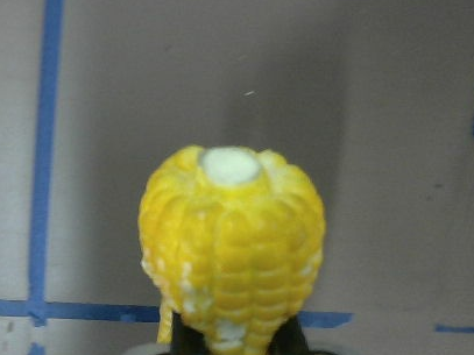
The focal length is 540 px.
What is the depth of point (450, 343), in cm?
32.7
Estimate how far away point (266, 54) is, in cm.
29.5
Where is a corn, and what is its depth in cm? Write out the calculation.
Position in the image: (232, 217)
Opposite edges: (148, 274), (314, 278)
Span in the image = sqrt((314 - 148)**2 + (278 - 274)**2) = 166 px
Physical span ~ 4.0 cm
Distance from the camera = focal length * physical span / span in the image = 540 * 4.0 / 166 = 13.0 cm
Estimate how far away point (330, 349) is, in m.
0.122
